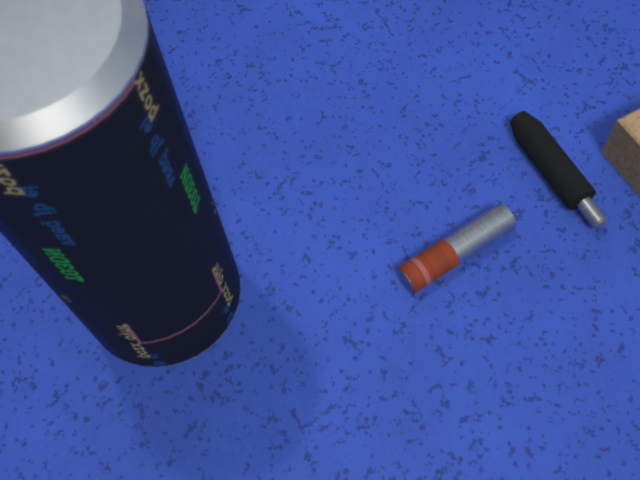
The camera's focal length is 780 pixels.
The actual distance between the spot at pixel (20,149) and the battery at (456,248) is close to 0.157m.
The range from the camera to the spot at pixel (85,286) is 0.197m.
Weighing the spot at pixel (209,335) against the spot at pixel (199,13) for camera distance, the nearer is the spot at pixel (209,335).
As for the spot at pixel (20,149) and the spot at pixel (557,164), the farther away is the spot at pixel (557,164).
